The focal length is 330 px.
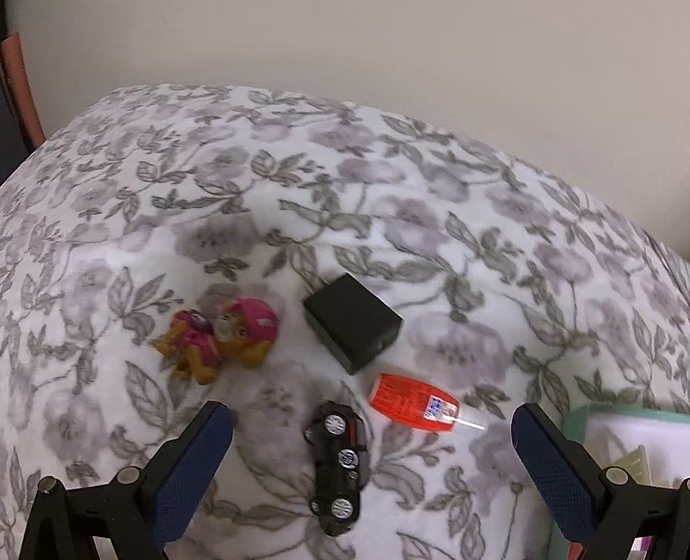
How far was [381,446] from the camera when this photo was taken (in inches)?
7.10

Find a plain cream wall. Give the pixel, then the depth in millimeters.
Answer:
(425, 35), 325 millimeters

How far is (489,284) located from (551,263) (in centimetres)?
8.1

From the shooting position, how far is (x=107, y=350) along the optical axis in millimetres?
204

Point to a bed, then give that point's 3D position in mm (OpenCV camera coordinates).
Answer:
(316, 198), at (-26, -74, 297)

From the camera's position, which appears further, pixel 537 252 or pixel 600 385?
pixel 537 252

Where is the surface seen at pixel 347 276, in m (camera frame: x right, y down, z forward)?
(0.001, -0.002, 0.220)

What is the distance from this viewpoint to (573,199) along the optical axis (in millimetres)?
334

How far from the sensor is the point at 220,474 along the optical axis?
0.17m

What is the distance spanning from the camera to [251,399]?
0.634 ft

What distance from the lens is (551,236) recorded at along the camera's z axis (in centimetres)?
29.0

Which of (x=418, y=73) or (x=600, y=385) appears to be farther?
(x=418, y=73)

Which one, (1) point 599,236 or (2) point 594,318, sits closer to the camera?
(2) point 594,318

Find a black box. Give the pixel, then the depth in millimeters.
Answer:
[353, 321], 197 millimeters

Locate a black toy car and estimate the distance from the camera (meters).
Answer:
(337, 466), 0.147 meters

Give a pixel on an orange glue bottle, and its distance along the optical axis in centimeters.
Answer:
(410, 402), 17.8 centimeters

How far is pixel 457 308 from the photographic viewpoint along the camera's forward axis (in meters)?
0.24

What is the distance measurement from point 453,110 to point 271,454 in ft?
1.40

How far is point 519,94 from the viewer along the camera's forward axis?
1.076 ft

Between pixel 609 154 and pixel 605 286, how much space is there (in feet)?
0.68

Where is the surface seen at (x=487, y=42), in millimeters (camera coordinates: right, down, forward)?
(162, -293, 299)

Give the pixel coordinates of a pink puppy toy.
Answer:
[220,337]

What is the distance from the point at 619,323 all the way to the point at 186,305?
0.38 metres
